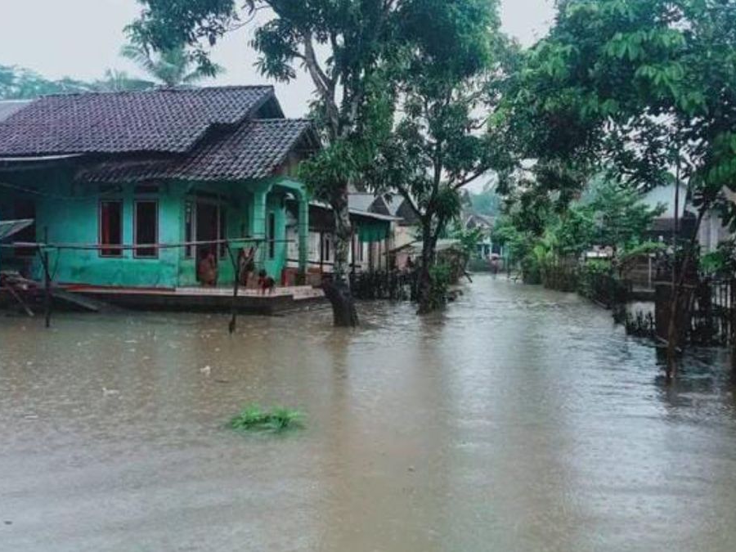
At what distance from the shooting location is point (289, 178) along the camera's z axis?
795 inches

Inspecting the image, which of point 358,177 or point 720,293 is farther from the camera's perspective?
point 358,177

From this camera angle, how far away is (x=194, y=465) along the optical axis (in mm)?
5475

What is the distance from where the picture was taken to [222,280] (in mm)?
20924

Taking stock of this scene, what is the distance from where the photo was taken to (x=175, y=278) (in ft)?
59.8

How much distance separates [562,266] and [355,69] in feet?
66.6

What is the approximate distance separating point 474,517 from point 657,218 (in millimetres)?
28222

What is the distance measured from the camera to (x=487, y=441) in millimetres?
6234

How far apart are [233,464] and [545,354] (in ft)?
23.8

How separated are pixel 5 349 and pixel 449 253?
91.4ft

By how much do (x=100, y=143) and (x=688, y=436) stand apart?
1578 cm

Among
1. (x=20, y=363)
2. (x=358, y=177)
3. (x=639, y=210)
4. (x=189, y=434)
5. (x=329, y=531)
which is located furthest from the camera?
(x=639, y=210)

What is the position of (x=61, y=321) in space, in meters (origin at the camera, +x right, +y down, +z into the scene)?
(-5.97, 0.89, 15.13)

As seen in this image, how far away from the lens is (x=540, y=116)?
9.53 m

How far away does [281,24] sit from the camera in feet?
51.1

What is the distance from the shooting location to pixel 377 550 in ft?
13.0

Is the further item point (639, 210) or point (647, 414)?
point (639, 210)

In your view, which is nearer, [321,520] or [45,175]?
[321,520]

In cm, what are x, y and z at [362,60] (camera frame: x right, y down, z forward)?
(-10, -419, 1486)

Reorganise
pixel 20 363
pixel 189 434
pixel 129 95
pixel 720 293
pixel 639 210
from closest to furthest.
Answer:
pixel 189 434
pixel 20 363
pixel 720 293
pixel 129 95
pixel 639 210

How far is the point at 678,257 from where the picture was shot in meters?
12.0

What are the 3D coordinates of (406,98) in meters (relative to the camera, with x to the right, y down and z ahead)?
(1.08, -5.01, 21.55)

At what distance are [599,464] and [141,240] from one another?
15339mm
